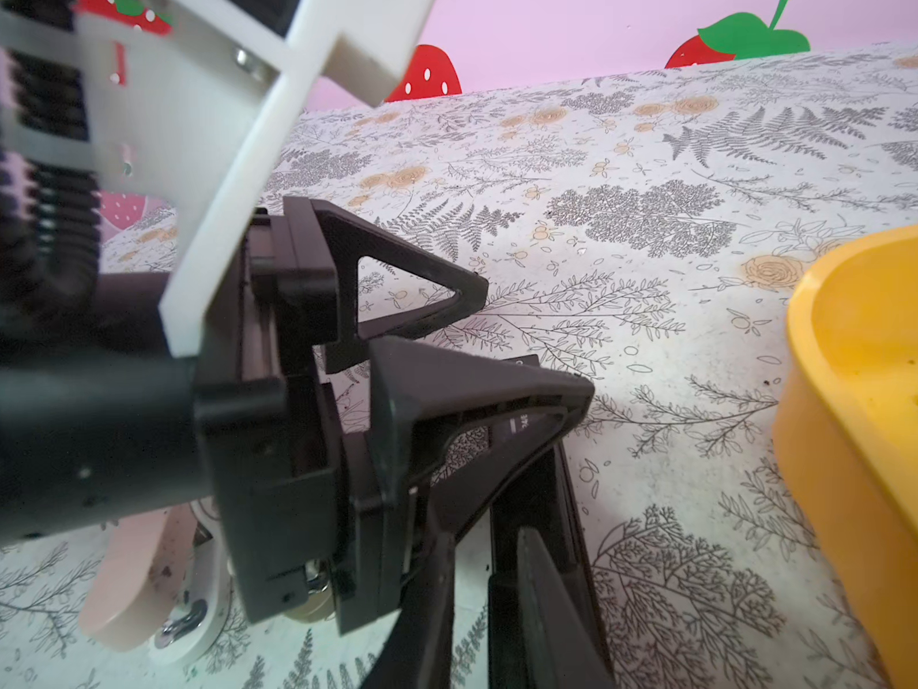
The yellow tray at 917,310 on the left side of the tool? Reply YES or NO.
NO
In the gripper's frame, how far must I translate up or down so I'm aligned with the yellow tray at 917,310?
up 1.2 inches
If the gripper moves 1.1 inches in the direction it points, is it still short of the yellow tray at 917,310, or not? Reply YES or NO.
YES
